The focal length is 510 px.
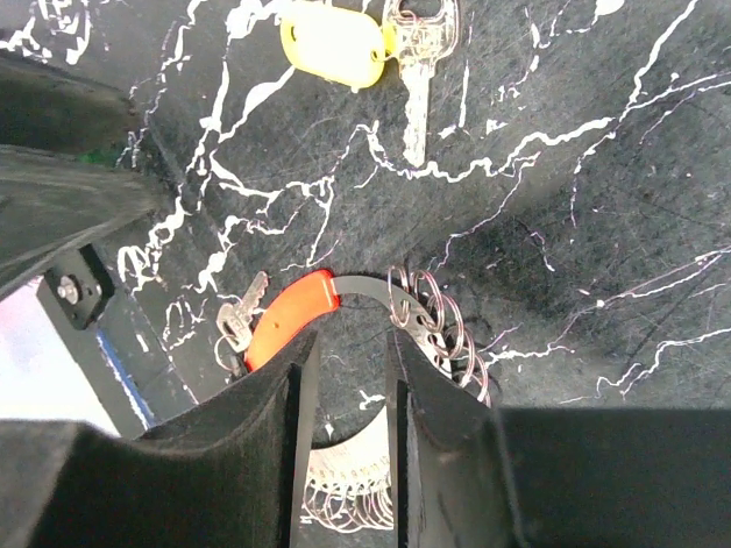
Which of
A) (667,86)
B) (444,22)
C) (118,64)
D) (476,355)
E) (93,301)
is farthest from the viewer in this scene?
(93,301)

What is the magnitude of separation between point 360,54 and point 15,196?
4.09 inches

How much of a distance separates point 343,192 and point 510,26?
0.262ft

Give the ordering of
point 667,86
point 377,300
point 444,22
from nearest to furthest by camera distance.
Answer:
point 667,86, point 444,22, point 377,300

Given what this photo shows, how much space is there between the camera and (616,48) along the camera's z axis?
0.410 ft

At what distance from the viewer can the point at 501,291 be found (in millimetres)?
164

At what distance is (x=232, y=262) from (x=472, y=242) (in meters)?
0.125

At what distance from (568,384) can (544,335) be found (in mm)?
18

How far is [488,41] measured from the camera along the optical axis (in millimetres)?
143

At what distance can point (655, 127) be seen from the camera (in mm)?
125

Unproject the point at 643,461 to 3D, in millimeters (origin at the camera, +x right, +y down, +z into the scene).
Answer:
(18, 12, 31)

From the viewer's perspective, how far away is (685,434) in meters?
0.032

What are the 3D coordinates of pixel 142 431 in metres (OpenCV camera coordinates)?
(-0.157, 0.111, 0.357)

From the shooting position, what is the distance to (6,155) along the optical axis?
11.7 cm

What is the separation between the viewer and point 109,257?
1.025 ft

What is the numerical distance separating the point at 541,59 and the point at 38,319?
0.432 meters

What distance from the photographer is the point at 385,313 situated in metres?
0.195

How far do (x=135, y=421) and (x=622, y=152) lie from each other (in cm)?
35.4

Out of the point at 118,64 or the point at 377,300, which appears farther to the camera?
the point at 118,64

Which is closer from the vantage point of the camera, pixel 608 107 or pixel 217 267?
pixel 608 107

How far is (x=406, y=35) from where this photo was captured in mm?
154

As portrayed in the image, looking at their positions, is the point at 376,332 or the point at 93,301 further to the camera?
the point at 93,301

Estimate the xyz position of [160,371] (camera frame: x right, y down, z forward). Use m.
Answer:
(-0.131, 0.063, 0.323)
